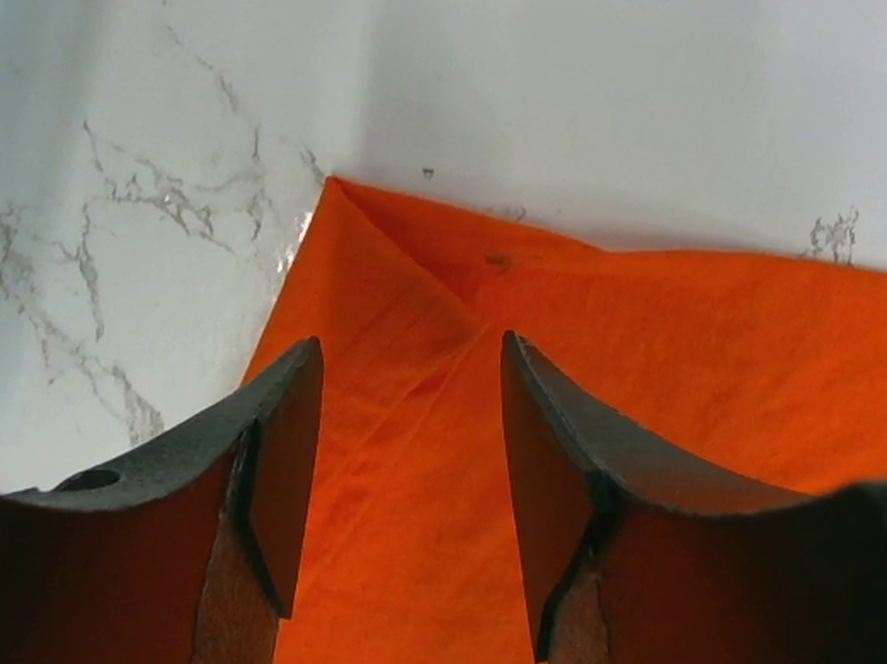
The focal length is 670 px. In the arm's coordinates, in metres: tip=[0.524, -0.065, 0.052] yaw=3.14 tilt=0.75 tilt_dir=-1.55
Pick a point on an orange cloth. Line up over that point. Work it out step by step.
Orange cloth: pixel (799, 373)
Going straight down, the gripper lands at: (412, 328)
Error right in the image ≈ 0.107 m
Error up in the image ≈ -0.015 m
Image right, in the arm's axes = (cos(yaw), sin(yaw)) = (cos(3.14), sin(3.14)) = (-1.000, 0.002)
Image up, in the arm's axes = (-sin(yaw), cos(yaw)) = (-0.002, -1.000)
Move = error right · image right + error up · image up = 0.107 · (-1.000, 0.002) + (-0.015) · (-0.002, -1.000) = (-0.107, 0.015) m
Target = tip + move = (0.524, -0.065) + (-0.107, 0.015) = (0.417, -0.050) m
Length of the move = √((-0.107)² + 0.015²) = 0.108 m
Lined up before the move (within 0.02 m)? 0.108 ≥ 0.02, so no
